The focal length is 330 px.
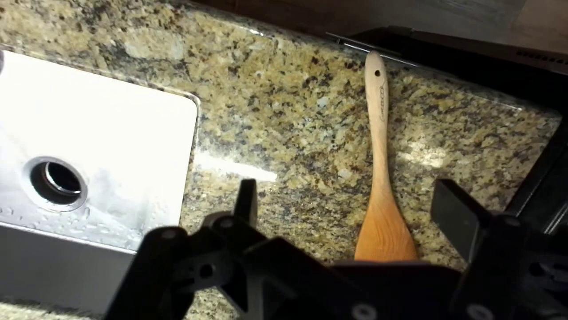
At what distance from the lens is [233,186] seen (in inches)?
15.85

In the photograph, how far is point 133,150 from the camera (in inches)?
15.22

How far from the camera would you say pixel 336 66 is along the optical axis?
0.339 metres

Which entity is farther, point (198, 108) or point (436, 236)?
point (436, 236)

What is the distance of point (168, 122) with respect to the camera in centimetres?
37.0

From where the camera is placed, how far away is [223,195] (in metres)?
0.408

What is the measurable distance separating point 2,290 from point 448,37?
911mm

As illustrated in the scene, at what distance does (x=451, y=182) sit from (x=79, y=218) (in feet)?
1.493

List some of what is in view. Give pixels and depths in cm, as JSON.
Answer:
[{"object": "spoon", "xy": [381, 169], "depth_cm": 36.8}]

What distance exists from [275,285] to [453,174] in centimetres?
36.6

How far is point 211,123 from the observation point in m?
0.368

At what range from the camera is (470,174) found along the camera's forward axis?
38.9 centimetres

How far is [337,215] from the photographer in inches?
16.42

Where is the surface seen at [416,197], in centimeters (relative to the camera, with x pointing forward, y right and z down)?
(40.4, 16.2, 4.6)

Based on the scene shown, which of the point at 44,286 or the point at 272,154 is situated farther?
the point at 44,286

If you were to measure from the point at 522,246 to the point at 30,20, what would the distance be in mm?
435

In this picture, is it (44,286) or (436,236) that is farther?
(44,286)

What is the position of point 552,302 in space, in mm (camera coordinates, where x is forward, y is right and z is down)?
(109, 89, 47)
